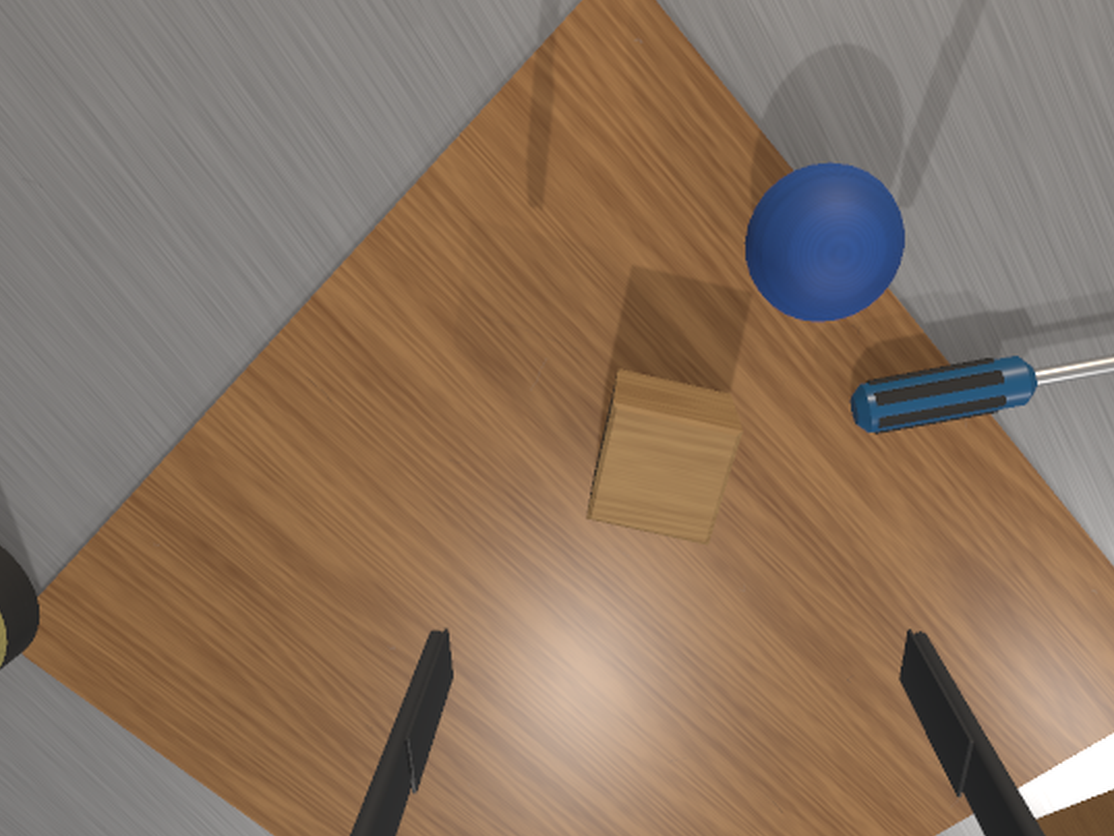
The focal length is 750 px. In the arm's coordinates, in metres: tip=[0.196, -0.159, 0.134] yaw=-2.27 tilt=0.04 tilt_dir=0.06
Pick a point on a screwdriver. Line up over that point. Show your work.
Screwdriver: pixel (1001, 383)
Spot straight below the gripper: (669, 523)
Offset right in the image ~ 0.093 m
Offset up in the image ~ 0.035 m
Image right, in the arm's axes = (cos(yaw), sin(yaw)) = (cos(-2.27), sin(-2.27)) = (-0.644, -0.765)
Image up, in the arm's axes = (-sin(yaw), cos(yaw)) = (0.765, -0.644)
Move = offset right * image right + offset up * image up = 0.093 * (-0.644, -0.765) + 0.035 * (0.765, -0.644) = (-0.033, -0.094) m
Goal = tip + move = (0.196, -0.159) + (-0.033, -0.094) = (0.163, -0.253) m
Distance to move = sqrt((-0.033)**2 + (-0.094)**2) = 0.100 m
Lined up to begin with (within 0.02 m)? 0.100 >= 0.02, so no
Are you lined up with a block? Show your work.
Block: pixel (663, 458)
Spot straight below the gripper: (669, 523)
Offset right in the image ~ -0.002 m
Offset up in the image ~ 0.019 m
Image right, in the arm's axes = (cos(yaw), sin(yaw)) = (cos(-2.27), sin(-2.27)) = (-0.644, -0.765)
Image up, in the arm's axes = (-sin(yaw), cos(yaw)) = (0.765, -0.644)
Move = offset right * image right + offset up * image up = -0.002 * (-0.644, -0.765) + 0.019 * (0.765, -0.644) = (0.016, -0.011) m
Goal = tip + move = (0.196, -0.159) + (0.016, -0.011) = (0.212, -0.170) m
Distance to move = sqrt(0.016**2 + (-0.011)**2) = 0.019 m
Lined up (within 0.02 m)? 0.019 < 0.02, so yes
